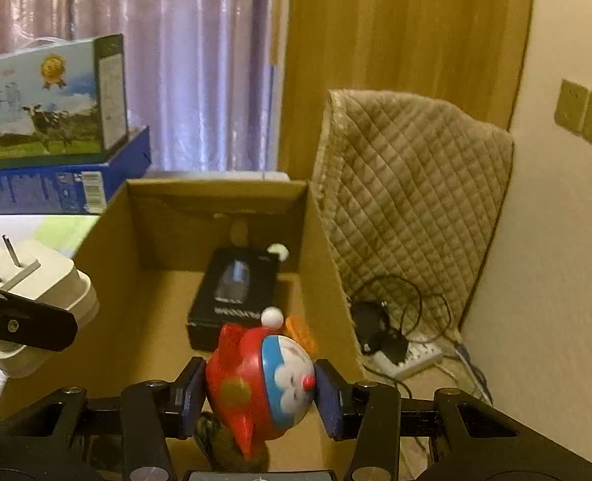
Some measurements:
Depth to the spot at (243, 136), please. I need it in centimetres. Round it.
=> Approximately 151 centimetres
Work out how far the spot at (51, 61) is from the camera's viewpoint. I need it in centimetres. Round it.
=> Approximately 43 centimetres
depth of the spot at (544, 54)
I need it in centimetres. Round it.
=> Approximately 58 centimetres
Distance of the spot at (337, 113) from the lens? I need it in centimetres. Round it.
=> Approximately 65 centimetres
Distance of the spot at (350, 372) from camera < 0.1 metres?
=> No
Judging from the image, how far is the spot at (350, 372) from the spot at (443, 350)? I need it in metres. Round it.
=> Approximately 0.69 metres
